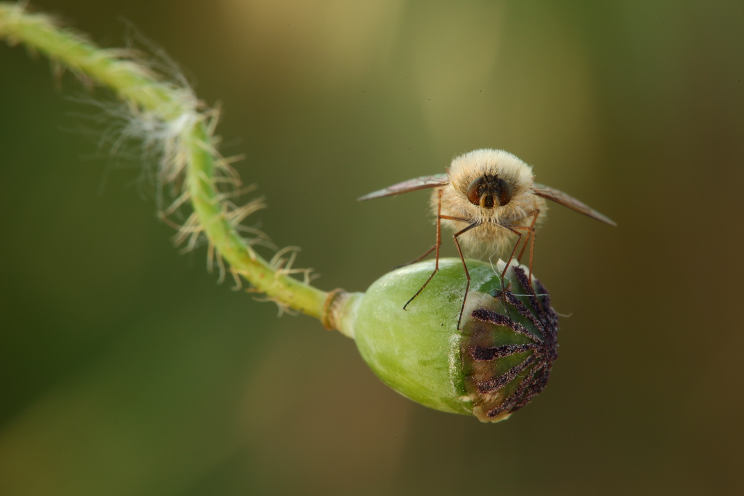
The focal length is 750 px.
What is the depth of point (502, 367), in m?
0.049
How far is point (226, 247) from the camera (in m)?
0.059
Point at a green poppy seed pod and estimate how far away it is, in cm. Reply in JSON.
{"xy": [453, 354], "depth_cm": 4.9}
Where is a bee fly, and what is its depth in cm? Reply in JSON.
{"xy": [486, 207], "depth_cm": 4.9}
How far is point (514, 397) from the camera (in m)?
0.050
